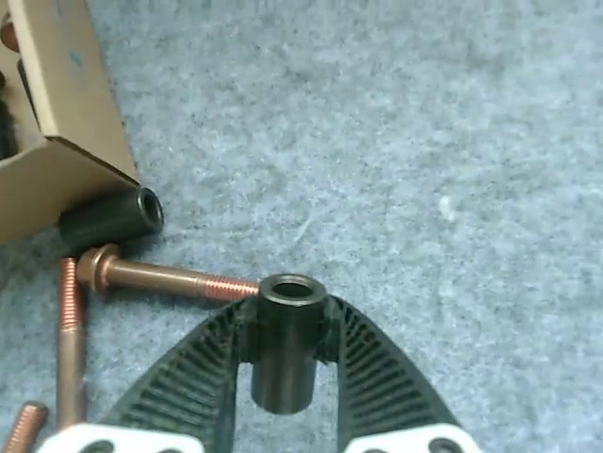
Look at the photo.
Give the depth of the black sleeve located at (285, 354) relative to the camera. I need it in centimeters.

I'd estimate 10.6 centimeters.

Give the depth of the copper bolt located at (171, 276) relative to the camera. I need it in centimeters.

I'd estimate 15.9 centimeters.

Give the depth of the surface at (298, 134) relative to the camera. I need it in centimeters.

I'd estimate 17.2 centimeters.

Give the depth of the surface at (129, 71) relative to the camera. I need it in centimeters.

I'd estimate 18.9 centimeters.

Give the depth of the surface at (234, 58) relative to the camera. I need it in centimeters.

I'd estimate 18.3 centimeters.

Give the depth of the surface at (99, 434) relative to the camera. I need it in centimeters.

I'd estimate 6.8 centimeters.

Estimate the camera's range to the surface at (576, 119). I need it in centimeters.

Close to 15.8 centimeters.

